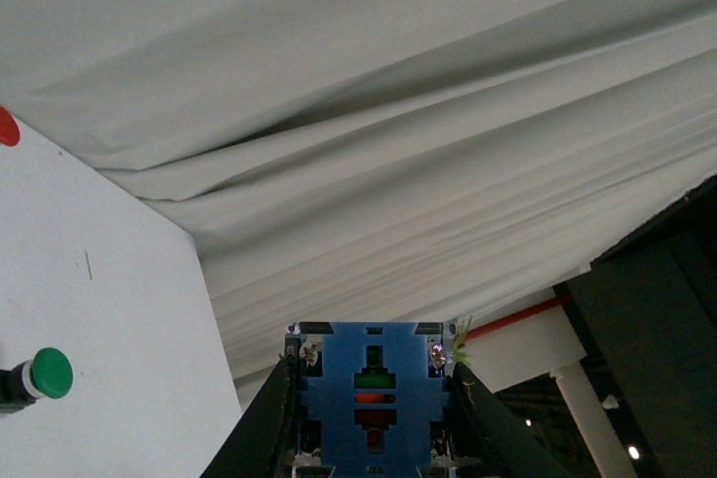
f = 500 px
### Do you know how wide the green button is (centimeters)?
2.8 centimeters.

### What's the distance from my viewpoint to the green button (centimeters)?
35.3 centimeters.

